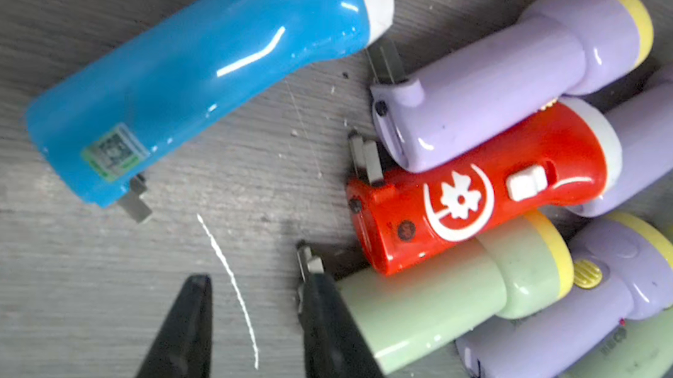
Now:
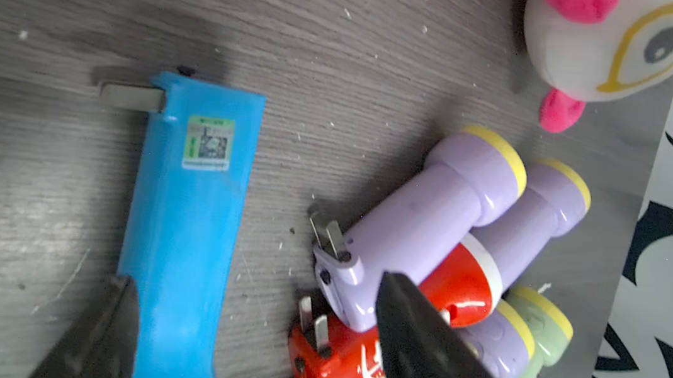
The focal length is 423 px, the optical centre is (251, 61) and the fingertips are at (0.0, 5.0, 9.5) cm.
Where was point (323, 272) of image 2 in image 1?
[378, 104]
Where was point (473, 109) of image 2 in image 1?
out of view
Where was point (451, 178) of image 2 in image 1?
[548, 27]
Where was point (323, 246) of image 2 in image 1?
[379, 78]
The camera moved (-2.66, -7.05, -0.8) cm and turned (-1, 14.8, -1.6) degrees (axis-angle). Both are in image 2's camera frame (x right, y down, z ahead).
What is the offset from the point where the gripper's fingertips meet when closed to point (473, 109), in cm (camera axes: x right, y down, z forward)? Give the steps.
In image 1: out of view, so can't triangulate
Depth ≈ 26.9 cm
Right of the camera ≈ 14.1 cm
Down from the camera ≈ 2.9 cm
Offset = (right, down, depth) − fingertips = (14.1, 2.9, 26.9) − (0.0, 5.0, 9.5) = (14.1, -2.1, 17.4) cm
Between the fingers? no
